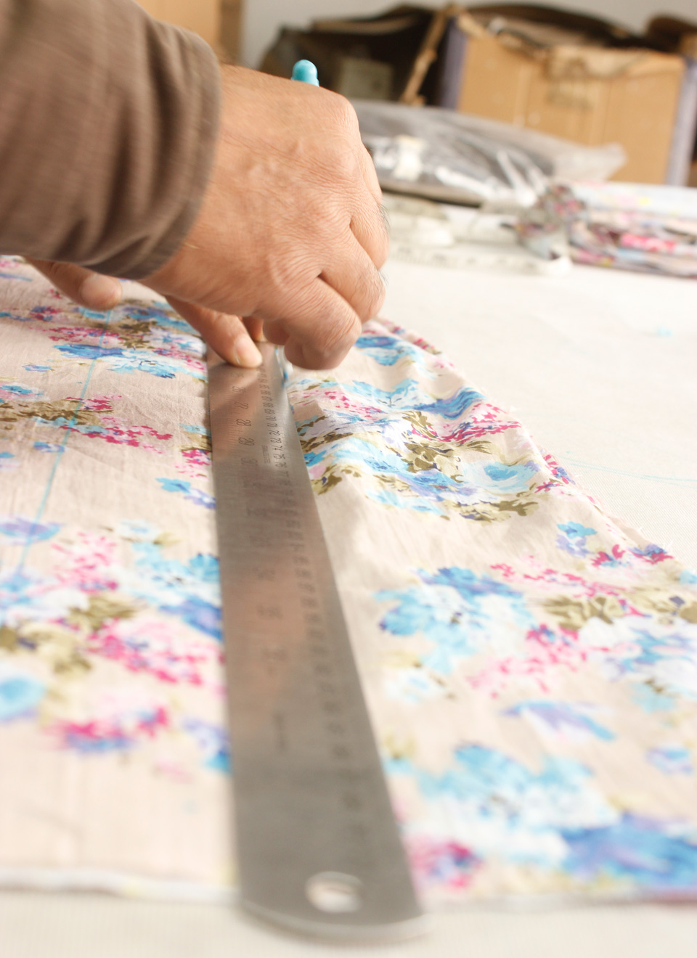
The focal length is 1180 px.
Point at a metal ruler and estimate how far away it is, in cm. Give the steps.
Position in the image: (295, 688)
Opposite edges: (233, 367), (338, 937)
Span in the image = sqrt((338 - 233)**2 + (937 - 367)**2) = 580 px
Actual span ~ 16.5 cm
Depth = focal length * actual span / span in the image = 1180 * 16.5 / 580 = 33.6 cm
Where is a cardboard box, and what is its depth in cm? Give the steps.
Position in the image: (565, 81)
Opposite edges: (444, 39), (674, 120)
Span in the image = sqrt((674 - 444)**2 + (120 - 39)**2) = 244 px
Actual span ~ 34.9 cm
Depth = focal length * actual span / span in the image = 1180 * 34.9 / 244 = 168.8 cm
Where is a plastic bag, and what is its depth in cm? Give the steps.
Position in the image: (473, 155)
Opposite edges: (364, 142), (613, 173)
Span in the image = sqrt((613 - 364)**2 + (173 - 142)**2) = 251 px
Actual span ~ 26.3 cm
Depth = focal length * actual span / span in the image = 1180 * 26.3 / 251 = 123.6 cm
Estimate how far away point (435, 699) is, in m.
0.346
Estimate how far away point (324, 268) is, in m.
0.458
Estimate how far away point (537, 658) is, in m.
0.365
